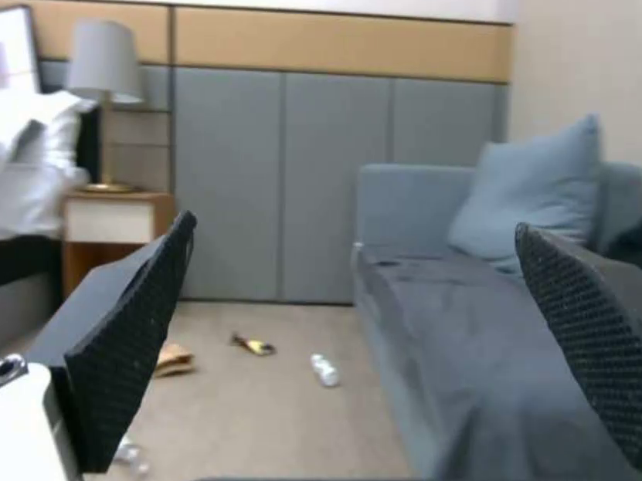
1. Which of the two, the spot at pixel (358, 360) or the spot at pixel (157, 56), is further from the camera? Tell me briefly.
The spot at pixel (157, 56), by depth.
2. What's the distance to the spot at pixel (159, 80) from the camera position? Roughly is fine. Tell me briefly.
About 1.9 m from the camera.
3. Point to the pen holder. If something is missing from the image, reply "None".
None
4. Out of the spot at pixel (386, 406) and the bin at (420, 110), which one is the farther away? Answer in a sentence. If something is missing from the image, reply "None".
None
